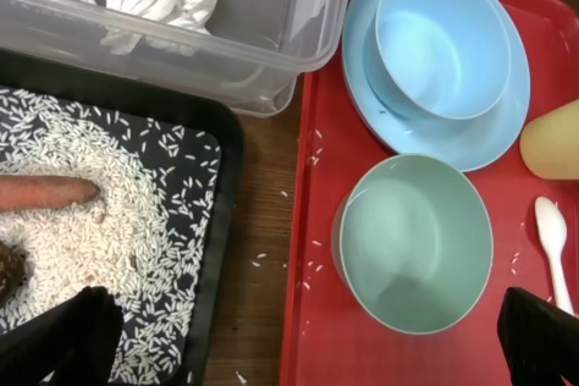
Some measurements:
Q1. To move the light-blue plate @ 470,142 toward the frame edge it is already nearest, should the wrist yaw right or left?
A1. left

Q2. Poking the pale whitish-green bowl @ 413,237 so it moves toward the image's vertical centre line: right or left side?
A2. right

